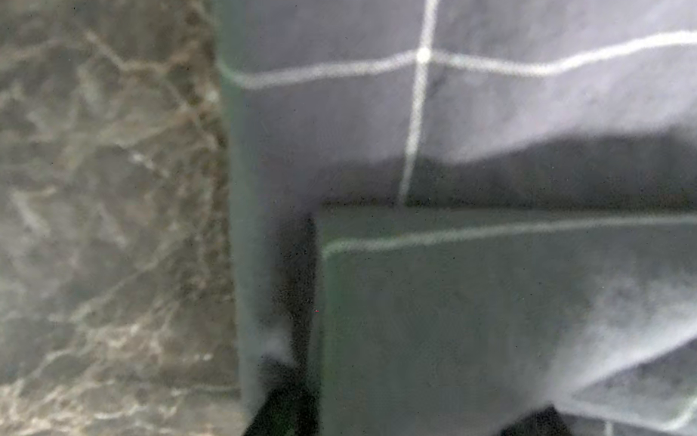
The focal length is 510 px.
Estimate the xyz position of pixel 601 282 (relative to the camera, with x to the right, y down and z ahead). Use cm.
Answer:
(3.9, 0.9, 7.6)

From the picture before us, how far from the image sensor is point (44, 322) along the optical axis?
3.41 inches

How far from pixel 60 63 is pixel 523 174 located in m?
0.062

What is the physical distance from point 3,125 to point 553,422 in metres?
0.087

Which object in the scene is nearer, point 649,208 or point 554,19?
point 554,19

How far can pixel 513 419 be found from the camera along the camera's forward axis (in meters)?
0.084

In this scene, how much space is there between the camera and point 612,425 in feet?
0.332

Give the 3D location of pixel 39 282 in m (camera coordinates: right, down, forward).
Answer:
(-0.044, 0.008, 0.082)

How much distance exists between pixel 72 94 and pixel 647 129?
0.250 feet

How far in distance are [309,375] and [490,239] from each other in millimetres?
38

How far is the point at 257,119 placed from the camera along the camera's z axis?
0.216ft

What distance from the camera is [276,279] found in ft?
0.270

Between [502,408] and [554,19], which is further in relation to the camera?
[502,408]

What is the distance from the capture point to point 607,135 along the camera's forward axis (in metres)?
0.070

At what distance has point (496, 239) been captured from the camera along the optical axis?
0.076 meters

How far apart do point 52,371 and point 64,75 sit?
52mm

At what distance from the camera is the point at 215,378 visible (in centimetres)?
10.0

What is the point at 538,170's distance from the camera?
74mm

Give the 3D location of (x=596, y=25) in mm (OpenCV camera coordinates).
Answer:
(31, -22, 57)
